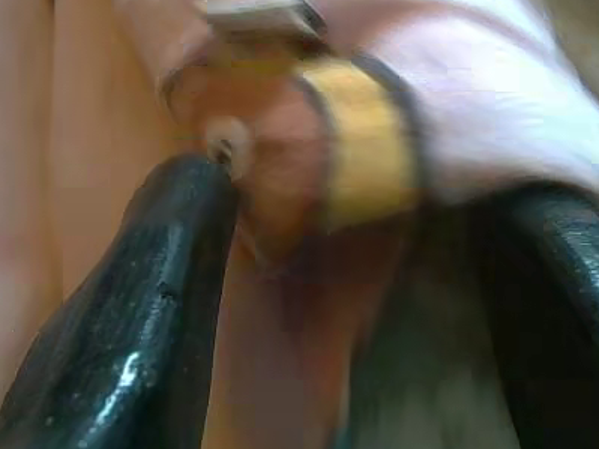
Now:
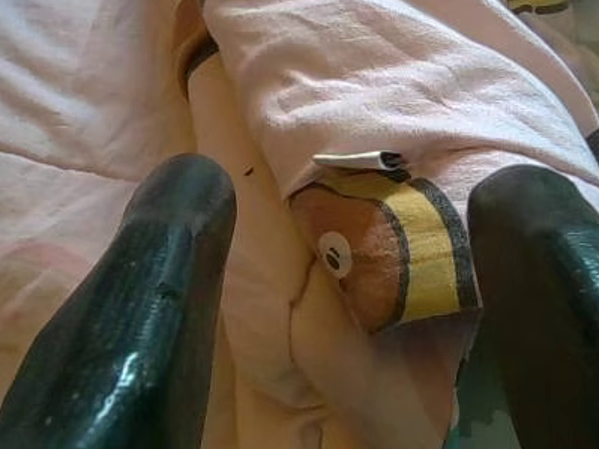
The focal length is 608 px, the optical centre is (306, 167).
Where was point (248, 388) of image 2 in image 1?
hidden
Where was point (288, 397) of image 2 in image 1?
hidden
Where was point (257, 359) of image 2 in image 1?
hidden
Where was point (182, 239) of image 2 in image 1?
on the gripper
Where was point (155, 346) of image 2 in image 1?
on the gripper
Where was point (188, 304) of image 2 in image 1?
on the gripper
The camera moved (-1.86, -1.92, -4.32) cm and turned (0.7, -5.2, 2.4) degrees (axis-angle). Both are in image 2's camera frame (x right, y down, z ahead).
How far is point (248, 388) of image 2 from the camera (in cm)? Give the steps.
Match in image 1: hidden, so can't triangulate
Estimated depth ≈ 20.0 cm
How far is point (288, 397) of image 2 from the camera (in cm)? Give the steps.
Match in image 1: hidden, so can't triangulate
Estimated depth ≈ 19.0 cm
